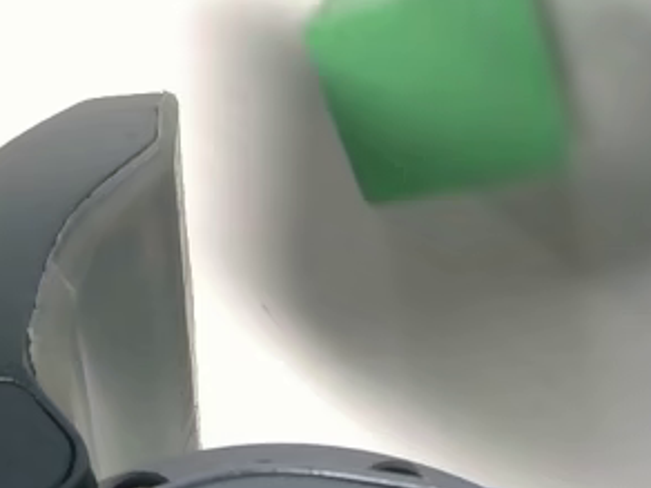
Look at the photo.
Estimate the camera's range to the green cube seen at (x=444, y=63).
16.2 cm
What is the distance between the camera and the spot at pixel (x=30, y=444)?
6.7 cm
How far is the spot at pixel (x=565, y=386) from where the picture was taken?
24.2 cm
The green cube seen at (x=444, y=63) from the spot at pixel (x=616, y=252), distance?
8.2 cm
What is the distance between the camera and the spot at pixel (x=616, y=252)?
22.0 cm
